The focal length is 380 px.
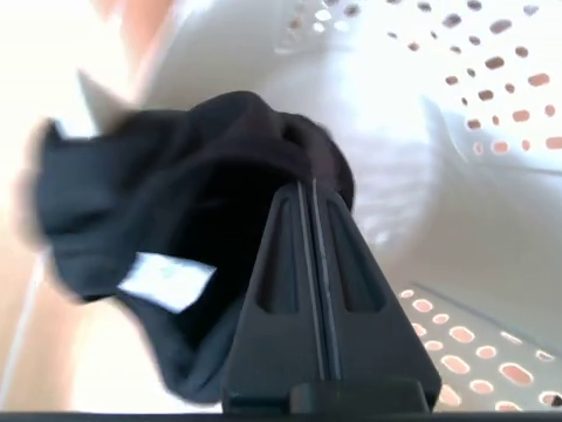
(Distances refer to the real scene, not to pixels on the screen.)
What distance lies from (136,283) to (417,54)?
41.6 cm

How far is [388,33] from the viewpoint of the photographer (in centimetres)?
42.9

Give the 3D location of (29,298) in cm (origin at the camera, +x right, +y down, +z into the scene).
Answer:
(-31.6, 11.0, 46.7)

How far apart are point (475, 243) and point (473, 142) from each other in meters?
0.128

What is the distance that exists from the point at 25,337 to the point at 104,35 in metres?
0.389

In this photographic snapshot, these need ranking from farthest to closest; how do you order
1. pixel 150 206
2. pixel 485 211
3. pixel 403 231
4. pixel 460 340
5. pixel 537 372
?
pixel 403 231 > pixel 485 211 > pixel 460 340 > pixel 537 372 > pixel 150 206

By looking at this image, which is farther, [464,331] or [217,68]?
[217,68]

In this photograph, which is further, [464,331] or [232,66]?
[232,66]

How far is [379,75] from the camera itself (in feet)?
1.597

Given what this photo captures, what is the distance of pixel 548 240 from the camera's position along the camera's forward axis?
1.205 feet

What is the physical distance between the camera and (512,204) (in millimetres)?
415

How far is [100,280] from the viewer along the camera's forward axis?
160 millimetres

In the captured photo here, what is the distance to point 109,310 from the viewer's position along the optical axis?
48.7 centimetres

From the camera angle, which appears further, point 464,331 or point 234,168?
point 464,331

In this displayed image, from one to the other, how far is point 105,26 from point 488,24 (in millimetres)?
419

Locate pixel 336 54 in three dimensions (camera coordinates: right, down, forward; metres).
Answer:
(0.070, -0.198, 0.478)

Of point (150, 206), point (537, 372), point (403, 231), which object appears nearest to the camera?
point (150, 206)

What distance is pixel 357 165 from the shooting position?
1.724 feet

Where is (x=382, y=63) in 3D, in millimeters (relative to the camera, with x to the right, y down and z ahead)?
(128, -185, 476)

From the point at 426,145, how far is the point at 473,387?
0.307 m

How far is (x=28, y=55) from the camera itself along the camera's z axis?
43.7cm

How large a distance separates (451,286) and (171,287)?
0.363 m

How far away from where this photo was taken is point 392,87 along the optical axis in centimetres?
49.0
